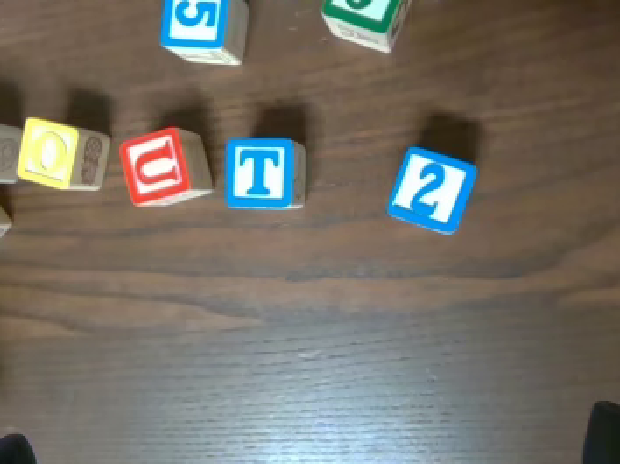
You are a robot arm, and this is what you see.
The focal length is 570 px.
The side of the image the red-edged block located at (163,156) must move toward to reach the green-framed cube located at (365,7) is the right.
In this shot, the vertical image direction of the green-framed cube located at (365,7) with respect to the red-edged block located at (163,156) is up.
